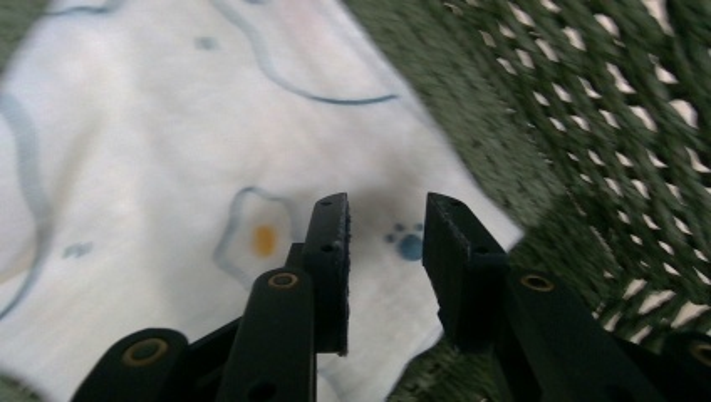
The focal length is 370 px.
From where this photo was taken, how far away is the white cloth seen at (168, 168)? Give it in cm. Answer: Roughly 10.7 centimetres
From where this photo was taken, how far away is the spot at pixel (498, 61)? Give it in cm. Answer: Roughly 13.0 centimetres
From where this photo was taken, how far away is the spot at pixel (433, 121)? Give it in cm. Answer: Roughly 13.6 centimetres
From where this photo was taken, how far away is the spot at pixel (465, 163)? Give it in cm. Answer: Roughly 14.0 centimetres
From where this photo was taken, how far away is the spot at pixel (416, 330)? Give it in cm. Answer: Roughly 13.4 centimetres
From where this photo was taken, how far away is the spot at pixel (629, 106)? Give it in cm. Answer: Roughly 10.2 centimetres
